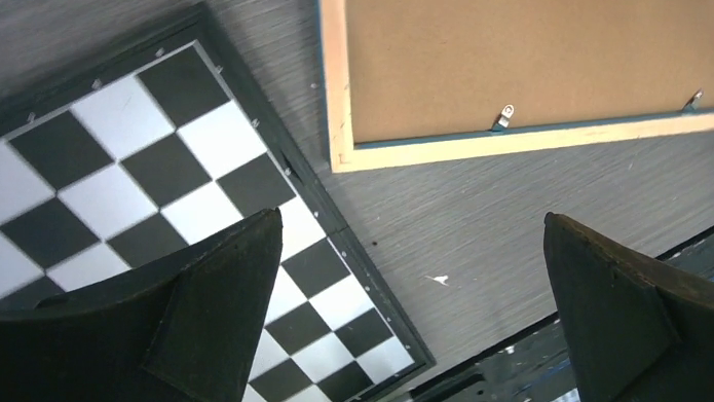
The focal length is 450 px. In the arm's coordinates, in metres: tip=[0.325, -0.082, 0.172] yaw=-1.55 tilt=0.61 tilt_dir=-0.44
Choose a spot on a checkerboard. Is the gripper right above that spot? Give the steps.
Checkerboard: pixel (129, 171)
Spot straight below the gripper: (347, 120)
Gap right in the image ≈ -0.123 m
Gap up in the image ≈ -0.018 m
Image right, in the arm's axes = (cos(yaw), sin(yaw)) = (cos(-1.55), sin(-1.55)) = (0.021, -1.000)
Image up, in the arm's axes = (-sin(yaw), cos(yaw)) = (1.000, 0.021)
Move = gap right · image right + gap up · image up = -0.123 · (0.021, -1.000) + (-0.018) · (1.000, 0.021) = (-0.021, 0.123) m
Goal = tip + move = (0.325, -0.082) + (-0.021, 0.123) = (0.304, 0.041) m
Length of the move = √((-0.021)² + 0.123²) = 0.125 m
Lined up (within 0.02 m)? 0.125 ≥ 0.02, so no
